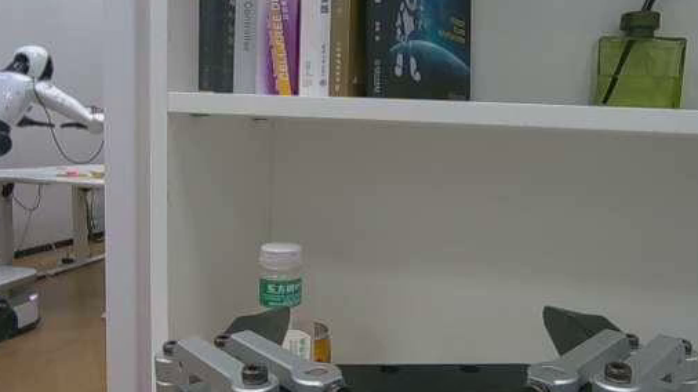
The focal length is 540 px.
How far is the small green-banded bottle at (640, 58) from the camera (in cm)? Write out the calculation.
Actual size: about 8.7 cm
Edges: (599, 55), (683, 63)
Size in the image = sqrt((683 - 599)^2 + (63 - 55)^2) = 84 px
Depth = focal length * actual size / size in the image = 540 * 8.7 / 84 = 55.9 cm
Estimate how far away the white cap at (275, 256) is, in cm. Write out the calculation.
Actual size: about 3.9 cm
Edges: (260, 256), (301, 256)
Size in the image = 301 - 260 = 41 px
Depth = focal length * actual size / size in the image = 540 * 3.9 / 41 = 51.4 cm
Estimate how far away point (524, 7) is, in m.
0.64
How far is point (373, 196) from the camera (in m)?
0.70
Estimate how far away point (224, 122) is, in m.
0.59
